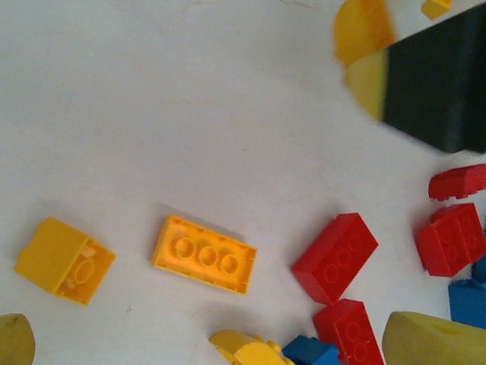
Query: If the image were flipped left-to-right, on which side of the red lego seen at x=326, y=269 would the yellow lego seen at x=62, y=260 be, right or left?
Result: right
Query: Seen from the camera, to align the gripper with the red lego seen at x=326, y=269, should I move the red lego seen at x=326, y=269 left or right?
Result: left
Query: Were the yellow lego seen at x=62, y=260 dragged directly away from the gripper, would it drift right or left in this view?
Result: left
